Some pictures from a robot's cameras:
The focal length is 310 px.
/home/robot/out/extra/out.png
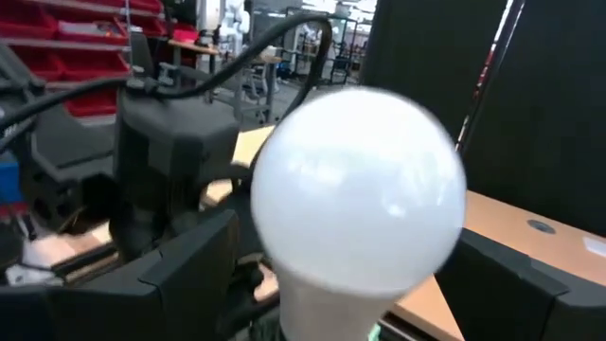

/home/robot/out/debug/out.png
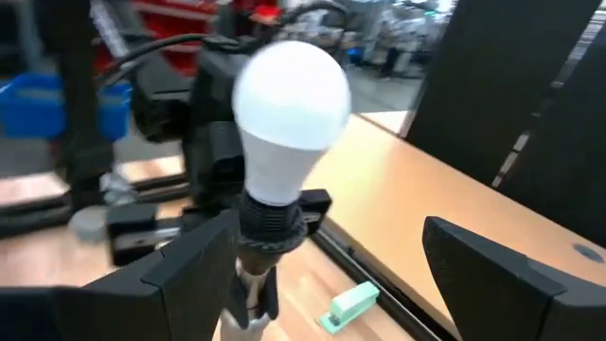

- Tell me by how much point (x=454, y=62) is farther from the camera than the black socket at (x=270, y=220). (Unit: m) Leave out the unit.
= 1.046
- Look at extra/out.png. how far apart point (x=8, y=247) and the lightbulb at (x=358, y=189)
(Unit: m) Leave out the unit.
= 0.544
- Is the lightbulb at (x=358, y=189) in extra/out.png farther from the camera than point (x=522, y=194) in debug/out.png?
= no
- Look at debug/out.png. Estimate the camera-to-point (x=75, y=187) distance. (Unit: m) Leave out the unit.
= 0.534
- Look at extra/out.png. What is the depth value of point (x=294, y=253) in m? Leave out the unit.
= 0.071
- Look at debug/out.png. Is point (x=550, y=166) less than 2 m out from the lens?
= yes
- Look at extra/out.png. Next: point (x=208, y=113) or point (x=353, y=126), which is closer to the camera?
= point (x=353, y=126)
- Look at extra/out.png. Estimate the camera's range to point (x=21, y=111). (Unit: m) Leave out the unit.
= 0.197
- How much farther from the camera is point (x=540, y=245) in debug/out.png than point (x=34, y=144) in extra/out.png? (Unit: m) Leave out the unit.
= 0.629
